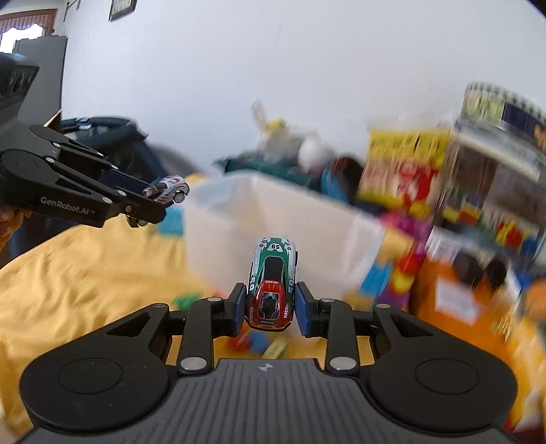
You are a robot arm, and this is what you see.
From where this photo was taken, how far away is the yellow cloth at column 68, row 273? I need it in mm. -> 323mm
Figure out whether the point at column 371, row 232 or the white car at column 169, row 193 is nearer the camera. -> the white car at column 169, row 193
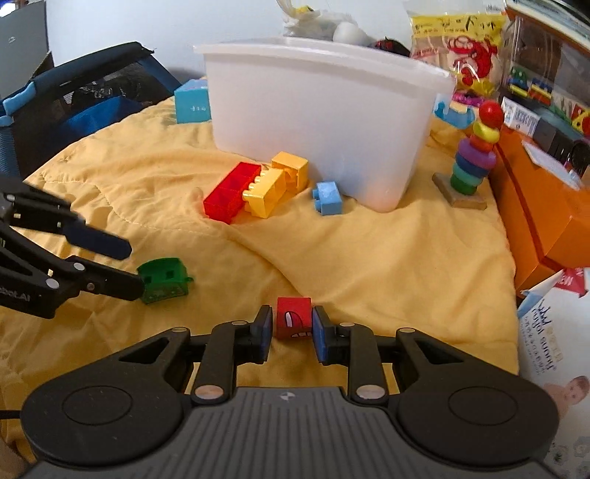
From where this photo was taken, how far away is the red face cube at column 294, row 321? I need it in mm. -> 147mm
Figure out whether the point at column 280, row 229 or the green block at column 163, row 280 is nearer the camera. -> the green block at column 163, row 280
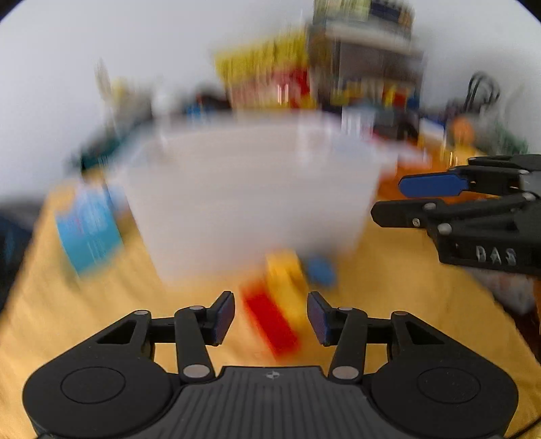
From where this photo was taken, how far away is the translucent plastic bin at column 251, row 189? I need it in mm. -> 212mm
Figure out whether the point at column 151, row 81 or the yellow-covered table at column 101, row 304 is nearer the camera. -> the yellow-covered table at column 101, row 304
